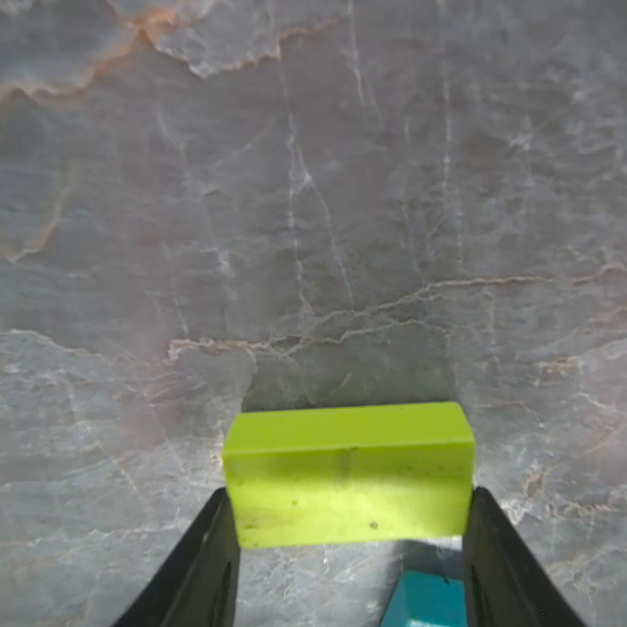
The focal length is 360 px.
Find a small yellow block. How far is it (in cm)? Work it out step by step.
Pixel: (342, 474)
Edges: (226, 481), (473, 468)
Span in pixels = sqrt((473 - 226)^2 + (481 - 468)^2) = 247 px
True span ≈ 6.0 cm
Distance = focal length * true span / span in pixels = 360 * 6.0 / 247 = 8.7 cm
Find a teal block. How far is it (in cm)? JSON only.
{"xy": [427, 603], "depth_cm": 10.7}
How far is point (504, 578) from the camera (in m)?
0.070
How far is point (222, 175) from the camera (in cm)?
8.1
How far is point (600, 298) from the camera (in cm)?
9.0
